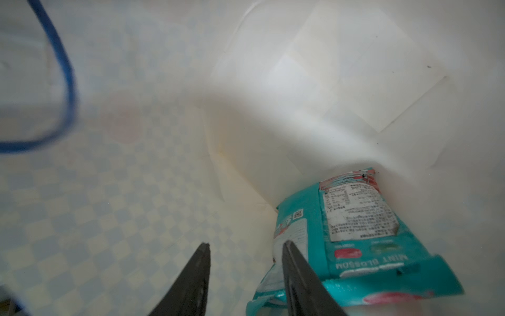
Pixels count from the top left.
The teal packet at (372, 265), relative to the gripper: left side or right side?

Right

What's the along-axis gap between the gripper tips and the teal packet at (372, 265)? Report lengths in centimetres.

Approximately 1.1 cm

